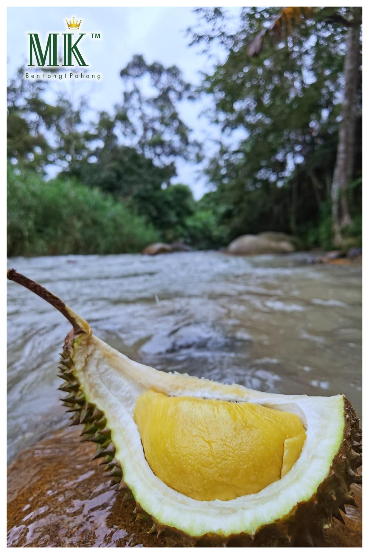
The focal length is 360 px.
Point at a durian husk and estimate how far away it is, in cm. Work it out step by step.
Position in the image: (267, 534)
Opposite edges: (70, 423), (345, 512)
Size in the image = √((345 − 70)² + (512 − 423)²) = 289 px
True size ≈ 19.4 cm
Distance from the camera = focal length × true size ÷ size in the image = 360 × 19.4 ÷ 289 = 24.2 cm
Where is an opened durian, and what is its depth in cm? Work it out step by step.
Position in the image: (210, 446)
Opposite edges: (8, 275), (354, 505)
Size in the image = √((354 − 8)² + (505 − 275)²) = 415 px
True size ≈ 29.9 cm
Distance from the camera = focal length × true size ÷ size in the image = 360 × 29.9 ÷ 415 = 25.9 cm
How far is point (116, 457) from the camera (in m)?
0.278
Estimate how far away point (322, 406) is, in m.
0.276
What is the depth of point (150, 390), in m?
0.330
